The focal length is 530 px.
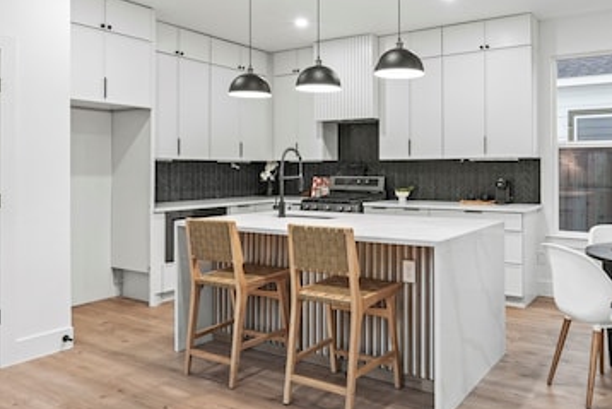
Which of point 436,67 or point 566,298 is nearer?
point 566,298

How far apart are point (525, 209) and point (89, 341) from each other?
376 cm

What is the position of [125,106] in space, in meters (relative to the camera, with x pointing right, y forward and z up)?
(-1.63, 5.16, 0.92)

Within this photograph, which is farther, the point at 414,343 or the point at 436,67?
the point at 436,67

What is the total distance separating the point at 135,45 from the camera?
5.00 meters

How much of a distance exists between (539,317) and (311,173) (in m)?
3.48

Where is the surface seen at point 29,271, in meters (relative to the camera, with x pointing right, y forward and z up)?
(-1.81, 3.90, -0.43)

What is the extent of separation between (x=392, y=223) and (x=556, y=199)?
2563 millimetres

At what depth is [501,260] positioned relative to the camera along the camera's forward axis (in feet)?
10.9

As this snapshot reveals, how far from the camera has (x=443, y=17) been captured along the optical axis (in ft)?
16.5

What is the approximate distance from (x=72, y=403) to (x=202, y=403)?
70 centimetres

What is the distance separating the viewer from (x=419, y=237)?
2.67 meters

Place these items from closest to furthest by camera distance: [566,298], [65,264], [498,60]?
1. [566,298]
2. [65,264]
3. [498,60]

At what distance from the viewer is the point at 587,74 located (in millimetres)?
4792

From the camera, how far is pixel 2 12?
3654 millimetres

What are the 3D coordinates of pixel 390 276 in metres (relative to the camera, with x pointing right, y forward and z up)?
(0.51, 3.15, -0.42)

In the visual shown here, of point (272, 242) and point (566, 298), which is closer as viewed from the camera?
point (566, 298)

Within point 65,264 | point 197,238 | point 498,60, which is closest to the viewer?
point 197,238

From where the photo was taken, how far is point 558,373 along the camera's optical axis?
3.15 meters

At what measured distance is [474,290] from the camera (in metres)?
2.94

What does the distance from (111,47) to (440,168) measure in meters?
3.46

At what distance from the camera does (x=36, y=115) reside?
12.6ft

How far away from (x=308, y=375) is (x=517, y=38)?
142 inches
